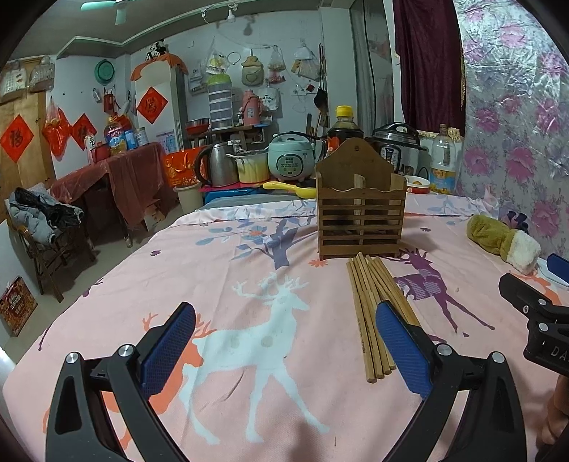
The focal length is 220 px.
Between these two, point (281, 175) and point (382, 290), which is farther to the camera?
point (281, 175)

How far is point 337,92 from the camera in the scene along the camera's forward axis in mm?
1932

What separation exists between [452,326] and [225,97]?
2336 millimetres

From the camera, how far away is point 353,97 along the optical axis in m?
1.94

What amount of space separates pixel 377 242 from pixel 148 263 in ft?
1.41

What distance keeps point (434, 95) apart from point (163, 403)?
126.7 centimetres

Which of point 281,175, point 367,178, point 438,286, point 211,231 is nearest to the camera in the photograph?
point 438,286

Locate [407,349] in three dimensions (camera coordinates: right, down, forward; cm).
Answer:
(5.1, 4.9, 7.2)

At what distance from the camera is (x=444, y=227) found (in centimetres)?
44.2

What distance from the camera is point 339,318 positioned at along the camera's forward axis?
235mm

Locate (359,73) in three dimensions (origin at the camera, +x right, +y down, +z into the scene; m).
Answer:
(0.771, -1.656, 1.806)

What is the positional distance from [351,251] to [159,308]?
30.9 cm

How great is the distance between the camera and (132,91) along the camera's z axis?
1.93 meters

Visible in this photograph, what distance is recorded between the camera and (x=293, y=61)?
6.273 ft

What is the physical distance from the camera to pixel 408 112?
0.93m

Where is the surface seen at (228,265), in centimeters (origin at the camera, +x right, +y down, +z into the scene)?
(-9.3, 5.6, 35.7)

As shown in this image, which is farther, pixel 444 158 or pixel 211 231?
pixel 444 158

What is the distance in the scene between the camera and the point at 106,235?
1.84 meters

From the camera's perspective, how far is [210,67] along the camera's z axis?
6.347 ft

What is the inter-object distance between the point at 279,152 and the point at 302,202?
1.348 ft

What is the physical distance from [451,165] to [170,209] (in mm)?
2389

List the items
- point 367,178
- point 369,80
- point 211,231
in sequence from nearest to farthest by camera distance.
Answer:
point 367,178, point 211,231, point 369,80
